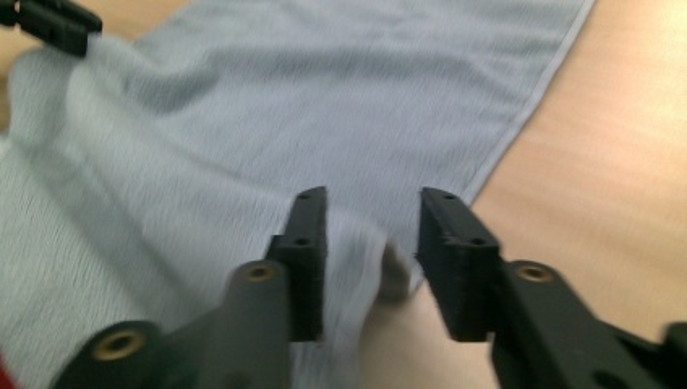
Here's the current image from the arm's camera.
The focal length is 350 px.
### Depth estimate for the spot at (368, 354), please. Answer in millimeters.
About 149 millimeters.

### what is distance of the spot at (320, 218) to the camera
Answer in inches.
Its depth is about 3.5 inches.

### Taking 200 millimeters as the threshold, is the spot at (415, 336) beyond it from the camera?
No.

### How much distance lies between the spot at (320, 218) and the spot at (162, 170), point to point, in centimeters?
My estimate is 15.7 centimeters.

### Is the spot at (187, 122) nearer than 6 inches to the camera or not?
No.

